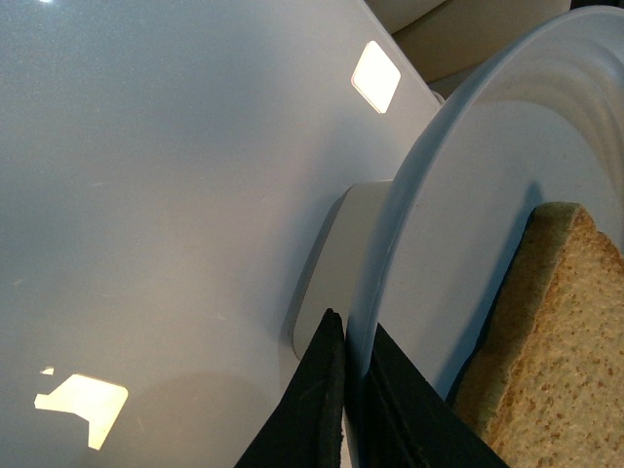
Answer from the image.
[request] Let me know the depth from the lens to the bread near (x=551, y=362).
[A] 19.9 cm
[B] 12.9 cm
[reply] [B] 12.9 cm
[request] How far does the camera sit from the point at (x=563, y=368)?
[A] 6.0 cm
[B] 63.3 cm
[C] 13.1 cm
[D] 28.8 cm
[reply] [C] 13.1 cm
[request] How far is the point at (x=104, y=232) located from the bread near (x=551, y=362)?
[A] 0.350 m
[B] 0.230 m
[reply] [A] 0.350 m
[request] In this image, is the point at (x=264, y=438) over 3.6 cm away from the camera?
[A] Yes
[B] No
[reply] [A] Yes
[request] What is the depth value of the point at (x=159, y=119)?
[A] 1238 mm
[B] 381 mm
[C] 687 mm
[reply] [B] 381 mm
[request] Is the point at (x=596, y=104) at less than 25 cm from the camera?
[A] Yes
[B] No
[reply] [A] Yes
